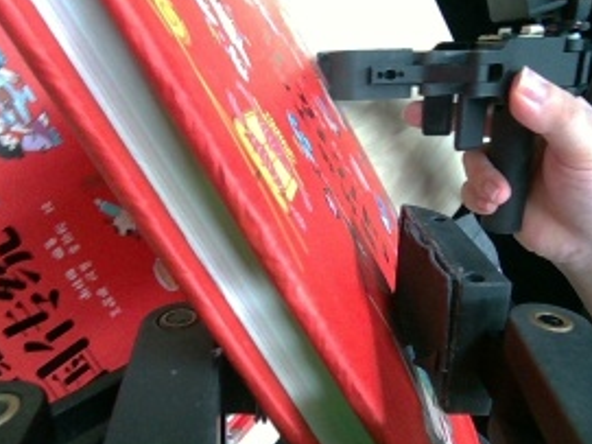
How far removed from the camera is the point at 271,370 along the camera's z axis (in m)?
0.06

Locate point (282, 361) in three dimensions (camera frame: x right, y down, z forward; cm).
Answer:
(-0.2, 1.9, 6.4)

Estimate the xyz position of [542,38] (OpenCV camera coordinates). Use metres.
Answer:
(0.119, -0.088, 0.226)

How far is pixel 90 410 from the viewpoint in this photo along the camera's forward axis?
7.0 cm

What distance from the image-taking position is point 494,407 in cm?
7.6

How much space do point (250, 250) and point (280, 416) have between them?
0.02 m

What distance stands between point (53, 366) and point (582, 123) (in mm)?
250

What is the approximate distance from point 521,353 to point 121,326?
0.13m

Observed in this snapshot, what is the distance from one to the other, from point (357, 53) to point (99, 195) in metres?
0.14

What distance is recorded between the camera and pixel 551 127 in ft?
0.77

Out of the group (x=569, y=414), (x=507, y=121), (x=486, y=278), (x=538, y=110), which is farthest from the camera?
(x=507, y=121)

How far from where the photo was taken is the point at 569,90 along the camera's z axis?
241 millimetres

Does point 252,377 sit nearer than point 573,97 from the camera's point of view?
Yes

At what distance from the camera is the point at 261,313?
0.06 m

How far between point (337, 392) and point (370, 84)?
7.61 inches

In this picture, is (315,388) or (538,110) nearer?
(315,388)

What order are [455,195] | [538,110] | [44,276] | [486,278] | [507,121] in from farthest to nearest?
[455,195] > [507,121] > [538,110] > [44,276] > [486,278]

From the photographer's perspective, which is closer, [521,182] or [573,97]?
[573,97]

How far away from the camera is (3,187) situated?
0.14 meters

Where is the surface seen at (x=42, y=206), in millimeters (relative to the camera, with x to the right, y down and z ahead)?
(-79, -5, 148)

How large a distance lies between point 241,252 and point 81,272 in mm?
110

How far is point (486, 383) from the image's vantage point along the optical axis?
0.08m

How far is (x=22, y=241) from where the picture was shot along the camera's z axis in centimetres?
14.2
